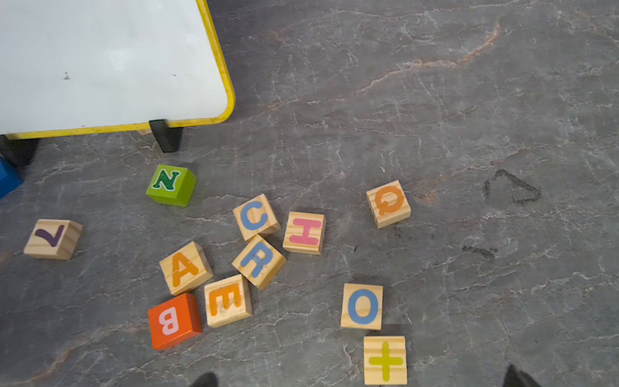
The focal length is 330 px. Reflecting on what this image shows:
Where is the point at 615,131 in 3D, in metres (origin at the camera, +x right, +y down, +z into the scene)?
(0.291, -0.055, 0.274)

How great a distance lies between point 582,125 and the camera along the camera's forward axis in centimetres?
28.3

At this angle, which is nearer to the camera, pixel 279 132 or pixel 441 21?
pixel 279 132

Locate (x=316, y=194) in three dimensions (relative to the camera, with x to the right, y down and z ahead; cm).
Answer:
(0.9, 0.1, 30.3)

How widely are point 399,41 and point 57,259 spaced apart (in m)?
0.383

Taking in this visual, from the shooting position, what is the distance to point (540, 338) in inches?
8.58

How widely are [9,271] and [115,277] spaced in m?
0.096

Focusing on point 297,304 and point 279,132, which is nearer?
point 297,304

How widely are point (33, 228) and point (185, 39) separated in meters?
0.216

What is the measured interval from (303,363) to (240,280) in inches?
3.02

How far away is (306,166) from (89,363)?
8.86 inches

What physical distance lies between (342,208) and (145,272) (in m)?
0.176

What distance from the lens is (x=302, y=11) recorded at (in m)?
0.409

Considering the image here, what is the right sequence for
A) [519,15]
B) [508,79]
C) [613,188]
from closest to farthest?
[613,188], [508,79], [519,15]

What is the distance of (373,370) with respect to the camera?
0.221 meters

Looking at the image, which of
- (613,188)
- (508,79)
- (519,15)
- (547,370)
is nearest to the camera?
(547,370)

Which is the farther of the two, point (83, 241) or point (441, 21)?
point (441, 21)

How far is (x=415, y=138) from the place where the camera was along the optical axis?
31.0 cm

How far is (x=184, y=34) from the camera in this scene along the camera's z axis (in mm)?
289

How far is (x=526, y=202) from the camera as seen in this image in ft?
0.860

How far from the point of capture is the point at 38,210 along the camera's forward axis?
349mm

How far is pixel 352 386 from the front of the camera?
0.232 meters

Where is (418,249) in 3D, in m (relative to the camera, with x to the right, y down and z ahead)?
(0.092, 0.044, 0.264)
